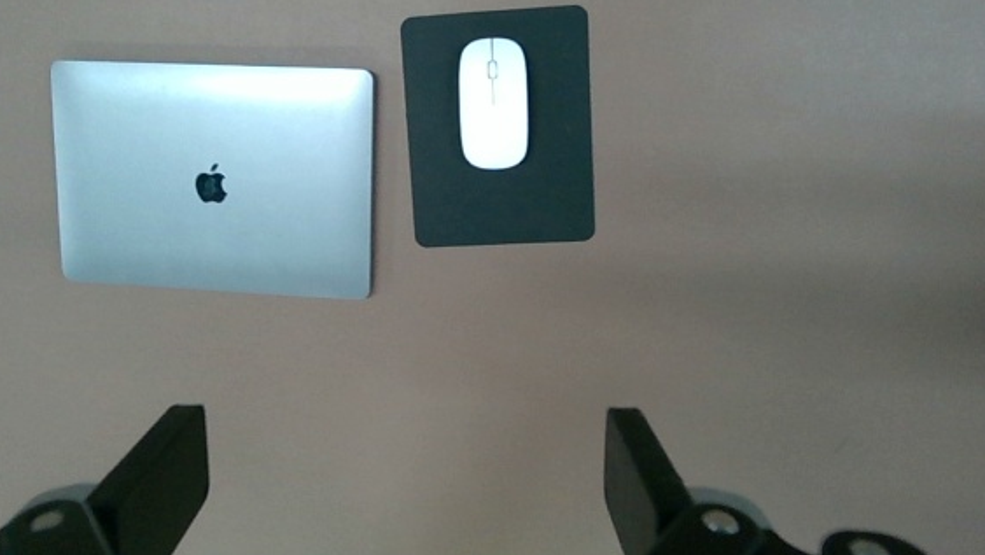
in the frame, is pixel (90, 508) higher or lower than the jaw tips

lower

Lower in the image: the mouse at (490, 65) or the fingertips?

the fingertips

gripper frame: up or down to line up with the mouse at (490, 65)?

up

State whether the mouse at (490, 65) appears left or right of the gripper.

right

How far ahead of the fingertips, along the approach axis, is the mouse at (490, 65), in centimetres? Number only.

42.7

